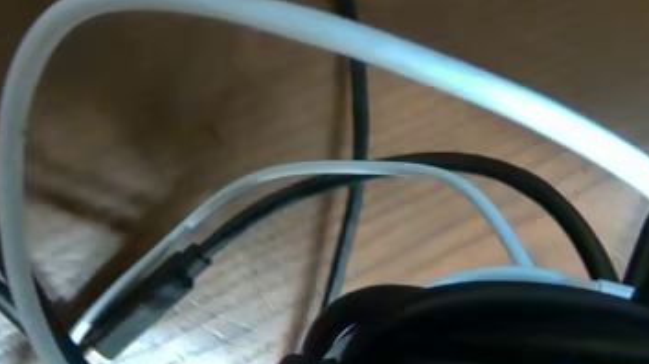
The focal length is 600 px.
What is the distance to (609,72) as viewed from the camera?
234mm

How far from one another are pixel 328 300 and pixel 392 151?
52 mm

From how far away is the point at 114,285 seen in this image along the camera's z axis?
0.16 m

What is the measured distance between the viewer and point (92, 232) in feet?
0.51

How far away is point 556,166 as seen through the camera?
22.7 centimetres

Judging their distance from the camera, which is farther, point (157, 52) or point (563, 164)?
point (563, 164)

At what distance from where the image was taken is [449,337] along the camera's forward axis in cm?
8.2

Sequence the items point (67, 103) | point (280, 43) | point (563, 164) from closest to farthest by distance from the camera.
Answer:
point (67, 103)
point (280, 43)
point (563, 164)

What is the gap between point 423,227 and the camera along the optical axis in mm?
202

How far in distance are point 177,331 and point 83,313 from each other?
1.00 inches

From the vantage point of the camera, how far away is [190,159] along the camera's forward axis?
6.46 inches

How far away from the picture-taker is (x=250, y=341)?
0.586 ft

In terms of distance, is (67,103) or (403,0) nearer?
(67,103)

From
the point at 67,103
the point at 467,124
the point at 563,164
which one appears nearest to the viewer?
the point at 67,103

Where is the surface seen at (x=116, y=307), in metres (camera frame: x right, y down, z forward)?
(-0.054, 0.033, 0.158)

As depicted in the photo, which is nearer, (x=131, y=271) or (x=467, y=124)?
(x=131, y=271)

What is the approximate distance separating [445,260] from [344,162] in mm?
55

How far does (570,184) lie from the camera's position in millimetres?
232

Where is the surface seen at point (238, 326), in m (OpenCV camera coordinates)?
(-0.025, 0.042, 0.176)

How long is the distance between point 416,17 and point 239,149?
72 millimetres

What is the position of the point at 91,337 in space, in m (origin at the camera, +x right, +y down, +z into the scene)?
(-0.060, 0.040, 0.156)

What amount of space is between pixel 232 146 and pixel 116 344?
61mm
